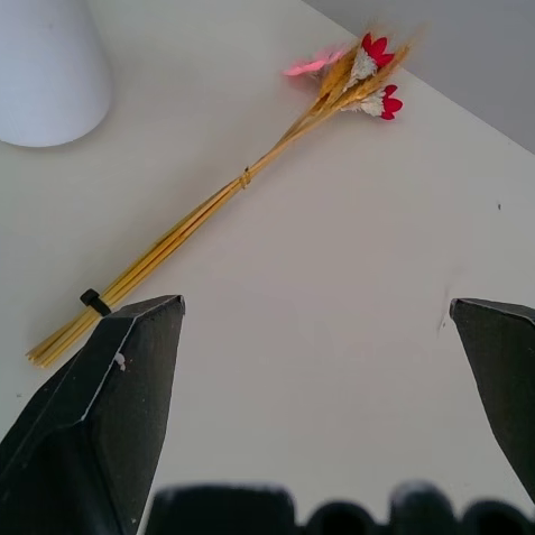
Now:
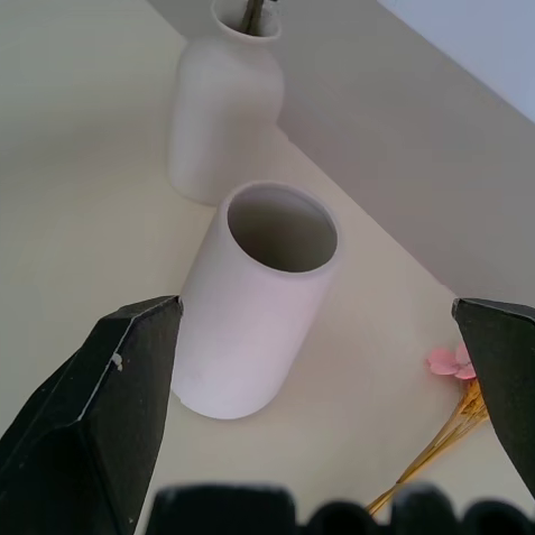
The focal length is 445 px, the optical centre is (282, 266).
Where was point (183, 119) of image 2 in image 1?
out of view
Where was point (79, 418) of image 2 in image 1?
on the gripper
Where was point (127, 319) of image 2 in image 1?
on the gripper
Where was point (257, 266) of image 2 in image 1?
out of view
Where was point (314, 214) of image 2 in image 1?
out of view
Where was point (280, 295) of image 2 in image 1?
out of view
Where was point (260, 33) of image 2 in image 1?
out of view
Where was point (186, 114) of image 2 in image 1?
out of view
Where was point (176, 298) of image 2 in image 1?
on the gripper
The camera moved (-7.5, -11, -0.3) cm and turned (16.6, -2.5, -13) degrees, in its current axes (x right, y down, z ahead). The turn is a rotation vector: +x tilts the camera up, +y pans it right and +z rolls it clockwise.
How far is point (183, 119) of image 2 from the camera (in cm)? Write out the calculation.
Match in image 1: out of view, so can't triangulate
Depth by eye ≈ 31.4 cm
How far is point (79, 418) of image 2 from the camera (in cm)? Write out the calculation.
Match in image 1: it moves with the camera, so can't triangulate
Depth by eye ≈ 5.8 cm
